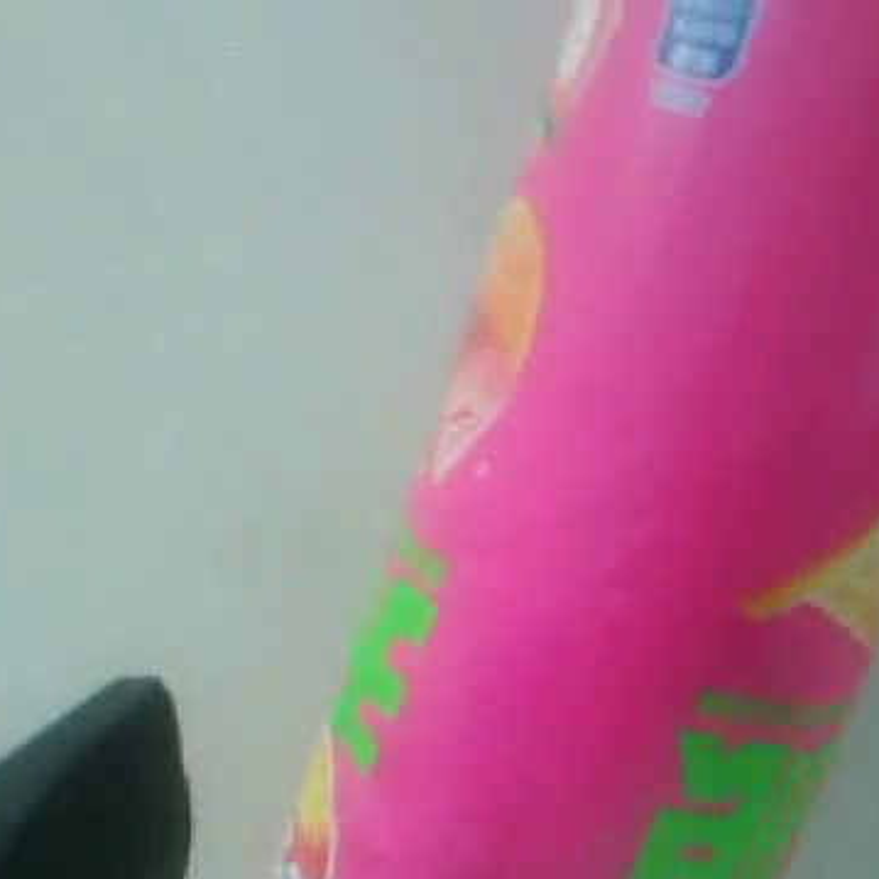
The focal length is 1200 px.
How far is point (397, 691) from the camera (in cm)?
12.9
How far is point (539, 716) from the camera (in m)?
0.121
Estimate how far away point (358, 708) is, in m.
0.134
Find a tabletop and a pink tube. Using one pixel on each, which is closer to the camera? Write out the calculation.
Tabletop: at (42, 319), depth ≈ 19.5 cm
Pink tube: at (706, 488), depth ≈ 11.5 cm
Depths: 11.5 < 19.5
Answer: pink tube
